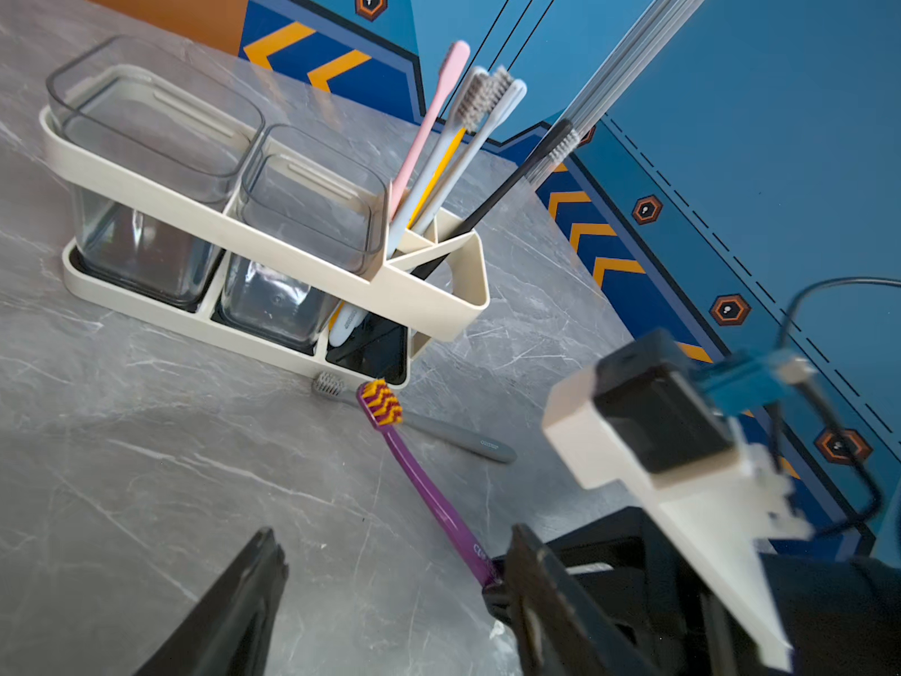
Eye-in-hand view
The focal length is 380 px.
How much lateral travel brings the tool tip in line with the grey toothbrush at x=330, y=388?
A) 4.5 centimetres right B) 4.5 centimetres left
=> B
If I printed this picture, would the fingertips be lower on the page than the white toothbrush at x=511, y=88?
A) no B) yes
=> B
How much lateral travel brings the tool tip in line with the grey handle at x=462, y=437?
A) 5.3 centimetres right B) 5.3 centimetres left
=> A
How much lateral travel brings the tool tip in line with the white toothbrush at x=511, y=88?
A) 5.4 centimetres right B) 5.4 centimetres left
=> A
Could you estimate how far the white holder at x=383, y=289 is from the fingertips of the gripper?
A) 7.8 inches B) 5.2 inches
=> B
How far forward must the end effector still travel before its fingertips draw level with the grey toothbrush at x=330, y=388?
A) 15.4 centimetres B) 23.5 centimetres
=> A
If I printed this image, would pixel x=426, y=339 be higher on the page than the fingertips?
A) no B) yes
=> B
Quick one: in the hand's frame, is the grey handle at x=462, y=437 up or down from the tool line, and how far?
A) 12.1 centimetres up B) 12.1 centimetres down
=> B
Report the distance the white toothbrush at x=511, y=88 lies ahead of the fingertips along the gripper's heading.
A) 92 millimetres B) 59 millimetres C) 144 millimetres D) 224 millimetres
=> C
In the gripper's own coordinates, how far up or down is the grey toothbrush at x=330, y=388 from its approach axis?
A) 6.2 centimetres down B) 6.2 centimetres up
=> A
